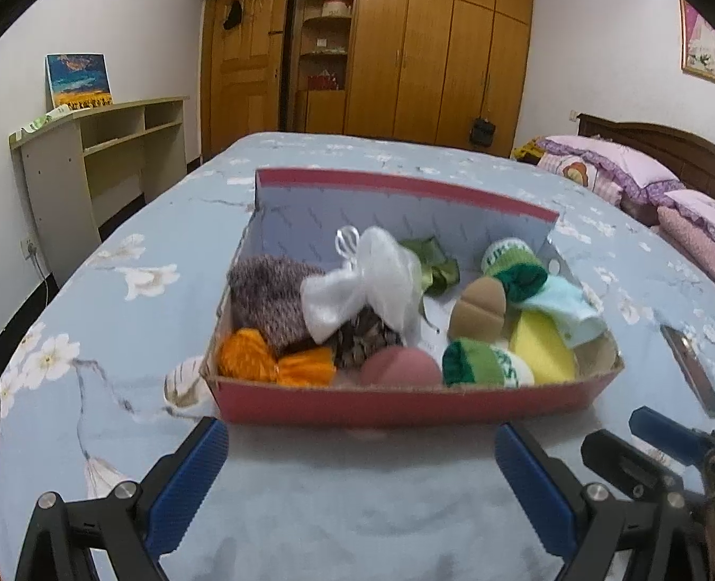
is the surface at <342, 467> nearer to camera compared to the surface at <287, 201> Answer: yes
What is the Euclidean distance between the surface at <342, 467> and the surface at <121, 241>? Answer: approximately 382 millimetres
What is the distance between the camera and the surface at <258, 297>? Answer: approximately 196 millimetres
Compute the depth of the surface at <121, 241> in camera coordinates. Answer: approximately 334 millimetres
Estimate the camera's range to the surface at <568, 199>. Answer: approximately 852 millimetres
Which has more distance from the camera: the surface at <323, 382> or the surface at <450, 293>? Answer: the surface at <450, 293>
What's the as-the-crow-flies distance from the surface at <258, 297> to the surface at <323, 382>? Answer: approximately 67 millimetres
